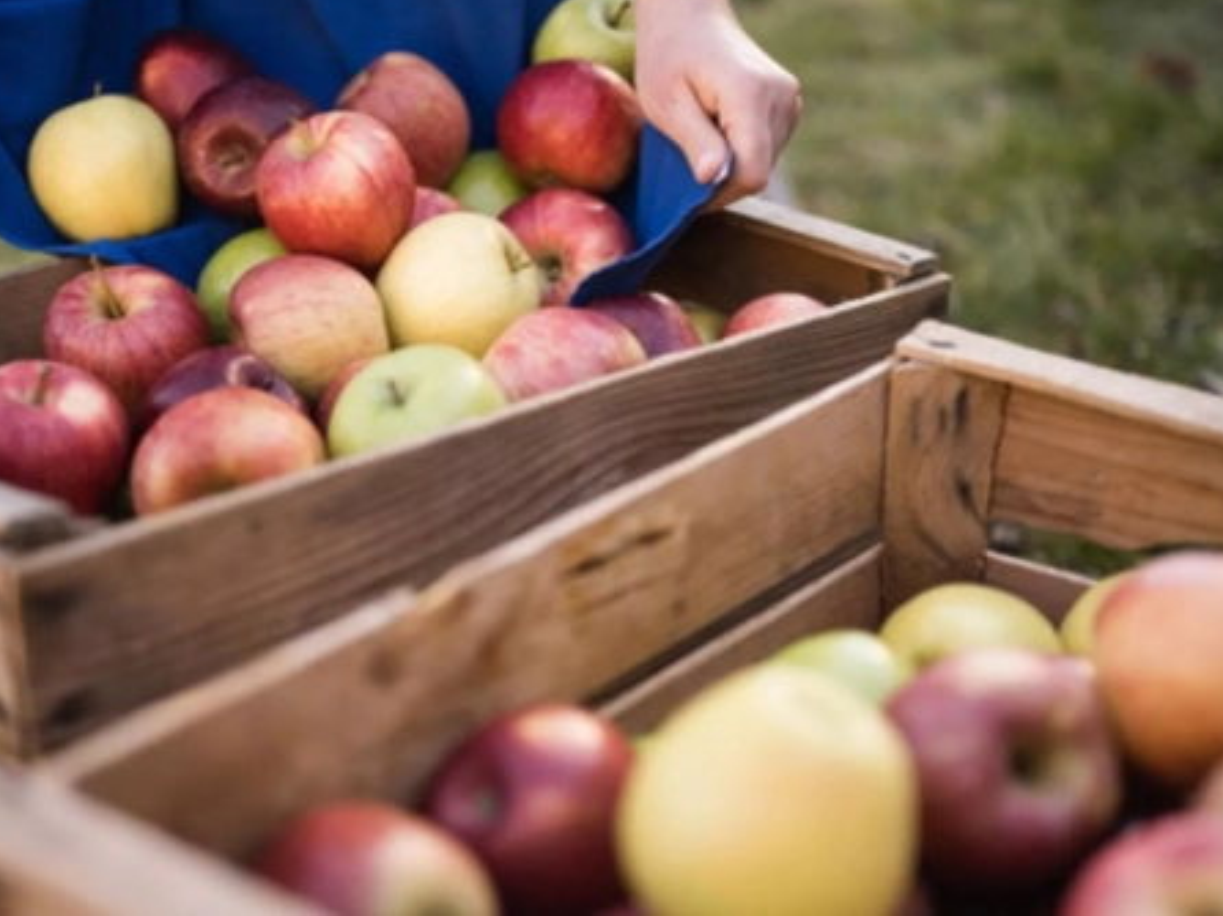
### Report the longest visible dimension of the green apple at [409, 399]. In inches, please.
Best guess, 2.6 in.

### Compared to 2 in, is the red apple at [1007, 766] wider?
yes

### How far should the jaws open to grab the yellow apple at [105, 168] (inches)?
I'd say 2.8 in.

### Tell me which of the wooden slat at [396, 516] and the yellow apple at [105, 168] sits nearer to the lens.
It's the wooden slat.

